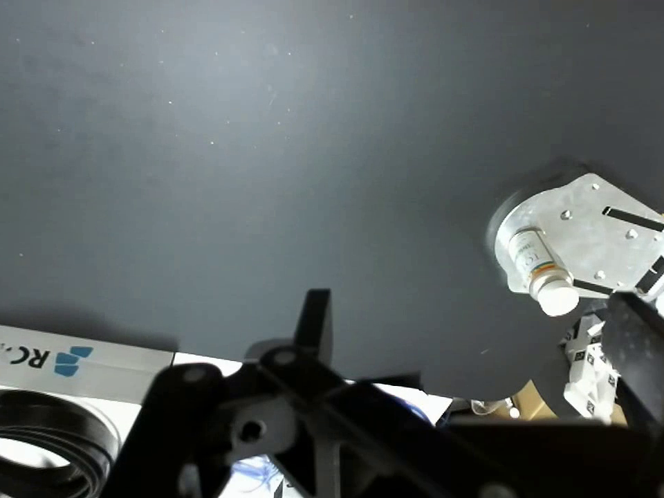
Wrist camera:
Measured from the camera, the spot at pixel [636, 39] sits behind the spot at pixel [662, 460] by 42.6 cm.
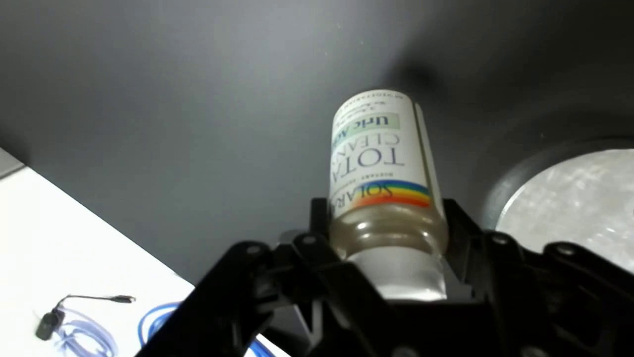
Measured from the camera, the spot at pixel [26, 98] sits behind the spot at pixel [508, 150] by 7.1 cm.
